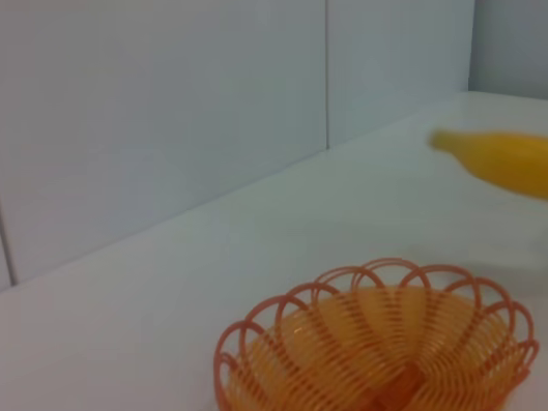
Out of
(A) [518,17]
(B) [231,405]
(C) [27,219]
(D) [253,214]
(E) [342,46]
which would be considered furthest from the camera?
(A) [518,17]

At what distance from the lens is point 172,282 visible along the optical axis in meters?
0.474

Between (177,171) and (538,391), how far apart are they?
0.340 meters

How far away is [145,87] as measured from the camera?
1.672 feet

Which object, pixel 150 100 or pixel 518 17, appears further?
pixel 518 17

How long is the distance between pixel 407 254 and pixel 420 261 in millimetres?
14

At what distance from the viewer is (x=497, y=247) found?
49.8 cm

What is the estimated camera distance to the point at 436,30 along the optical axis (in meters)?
0.851

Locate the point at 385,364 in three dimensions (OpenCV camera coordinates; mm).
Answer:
(62, 89, 353)

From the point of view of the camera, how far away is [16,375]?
0.383 metres

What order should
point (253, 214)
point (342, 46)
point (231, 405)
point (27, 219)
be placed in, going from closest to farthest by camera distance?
point (231, 405)
point (27, 219)
point (253, 214)
point (342, 46)

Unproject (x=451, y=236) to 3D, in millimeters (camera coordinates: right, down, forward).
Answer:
(146, 26, 521)

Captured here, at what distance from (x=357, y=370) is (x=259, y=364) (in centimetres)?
5.4

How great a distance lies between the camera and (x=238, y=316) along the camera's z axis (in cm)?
42.8

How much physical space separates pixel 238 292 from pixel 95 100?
18.1cm

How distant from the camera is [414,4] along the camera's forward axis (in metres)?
0.793

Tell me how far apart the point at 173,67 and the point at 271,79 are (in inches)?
5.00

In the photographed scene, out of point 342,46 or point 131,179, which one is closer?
point 131,179

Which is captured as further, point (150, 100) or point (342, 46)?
point (342, 46)

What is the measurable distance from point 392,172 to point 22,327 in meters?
0.393

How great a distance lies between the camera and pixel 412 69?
32.63 inches

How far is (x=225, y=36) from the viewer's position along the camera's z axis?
22.09 inches

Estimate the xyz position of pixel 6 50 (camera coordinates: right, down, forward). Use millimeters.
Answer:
(-176, -103, 421)
